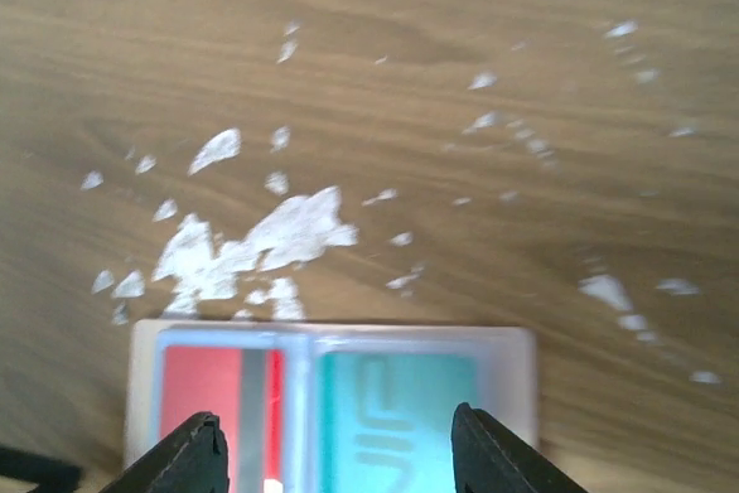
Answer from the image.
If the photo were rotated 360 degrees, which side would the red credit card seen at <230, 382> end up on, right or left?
left

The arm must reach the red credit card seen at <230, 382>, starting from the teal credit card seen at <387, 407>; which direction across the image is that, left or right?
left

